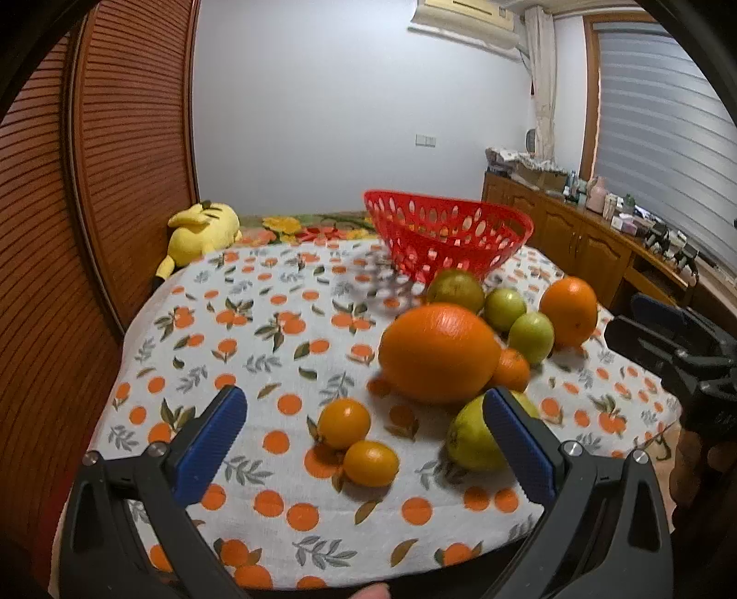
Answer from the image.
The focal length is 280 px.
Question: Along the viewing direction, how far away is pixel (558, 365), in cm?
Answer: 26.0

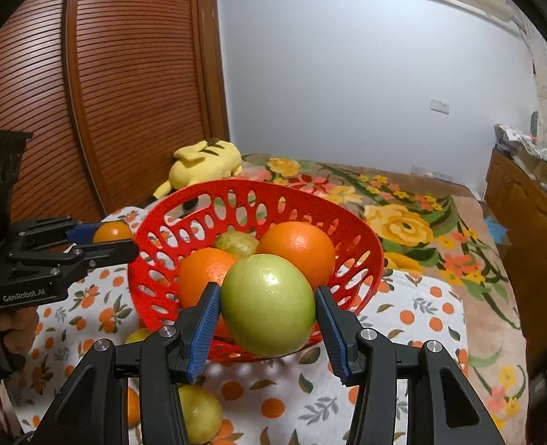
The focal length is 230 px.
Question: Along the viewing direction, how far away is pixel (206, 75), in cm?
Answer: 104.0

